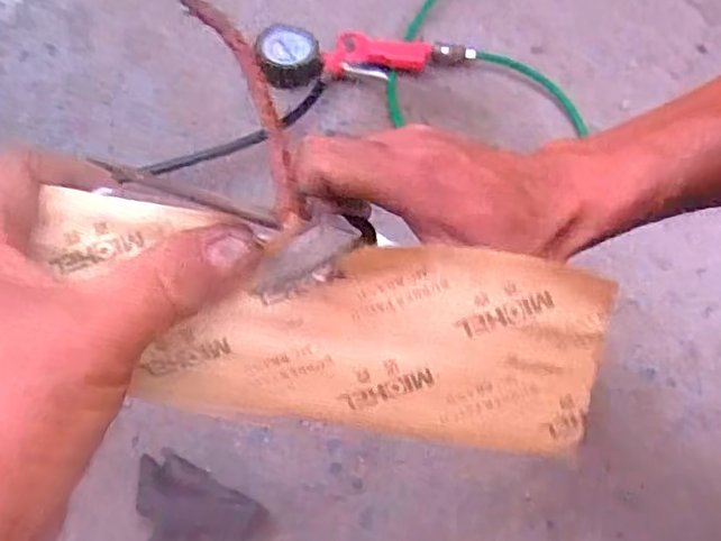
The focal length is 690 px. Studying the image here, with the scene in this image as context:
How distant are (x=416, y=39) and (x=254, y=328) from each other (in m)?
0.670

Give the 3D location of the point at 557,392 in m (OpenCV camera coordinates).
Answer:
(0.066, 0.041, 0.231)

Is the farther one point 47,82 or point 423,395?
point 47,82

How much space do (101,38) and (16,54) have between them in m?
0.094

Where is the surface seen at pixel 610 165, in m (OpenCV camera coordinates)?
(0.112, -0.047, 0.307)

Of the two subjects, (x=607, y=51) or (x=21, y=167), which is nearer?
(x=21, y=167)

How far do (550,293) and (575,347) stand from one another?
2.0cm

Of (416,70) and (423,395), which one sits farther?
(416,70)

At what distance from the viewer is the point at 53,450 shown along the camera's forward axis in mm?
187

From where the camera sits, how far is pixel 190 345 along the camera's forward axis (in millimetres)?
231

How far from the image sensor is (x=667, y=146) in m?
0.307

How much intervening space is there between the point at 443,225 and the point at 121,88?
1.934 ft

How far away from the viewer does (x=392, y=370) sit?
229 mm

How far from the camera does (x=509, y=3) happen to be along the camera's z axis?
85.1 cm

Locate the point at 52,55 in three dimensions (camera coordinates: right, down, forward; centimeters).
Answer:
(-34.8, -24.3, 77.5)

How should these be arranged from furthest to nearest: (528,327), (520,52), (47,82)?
(520,52) > (47,82) > (528,327)

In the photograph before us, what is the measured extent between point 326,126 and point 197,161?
14.6 centimetres

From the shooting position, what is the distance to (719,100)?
318 millimetres

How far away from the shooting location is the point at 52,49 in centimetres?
77.8

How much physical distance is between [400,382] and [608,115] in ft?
2.172

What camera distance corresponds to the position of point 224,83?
78.5 centimetres

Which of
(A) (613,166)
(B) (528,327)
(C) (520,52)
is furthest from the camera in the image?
(C) (520,52)

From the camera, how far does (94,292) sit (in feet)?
0.667
